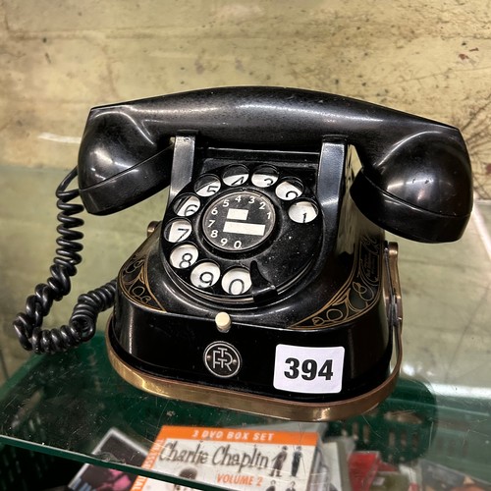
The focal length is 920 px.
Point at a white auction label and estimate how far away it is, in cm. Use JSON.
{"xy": [308, 369], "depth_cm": 51.4}
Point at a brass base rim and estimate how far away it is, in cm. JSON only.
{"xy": [253, 399], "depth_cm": 52.8}
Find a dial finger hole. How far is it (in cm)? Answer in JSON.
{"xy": [205, 274], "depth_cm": 53.6}
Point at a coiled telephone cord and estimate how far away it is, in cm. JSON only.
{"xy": [64, 286], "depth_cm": 67.5}
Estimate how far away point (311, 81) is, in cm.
75.1
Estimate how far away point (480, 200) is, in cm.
76.3
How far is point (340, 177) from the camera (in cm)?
55.6
